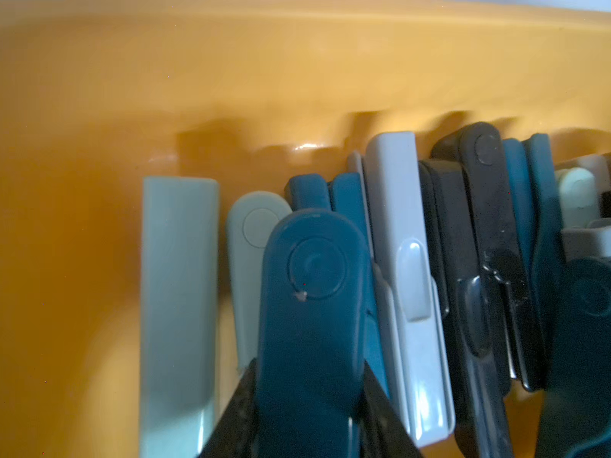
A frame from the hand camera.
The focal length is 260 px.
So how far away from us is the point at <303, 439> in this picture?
Looking through the camera, the point at <303, 439> is about 7.5 centimetres away.
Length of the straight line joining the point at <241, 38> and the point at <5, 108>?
The Euclidean distance from the point at <241, 38> to the point at <5, 108> measures 6.7 centimetres.
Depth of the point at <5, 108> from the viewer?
The distance from the camera to the point at <5, 108> is 6.9 centimetres.
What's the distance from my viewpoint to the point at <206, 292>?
In this image, the depth of the point at <206, 292> is roughly 10.2 centimetres.
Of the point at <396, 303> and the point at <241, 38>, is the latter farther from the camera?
No.
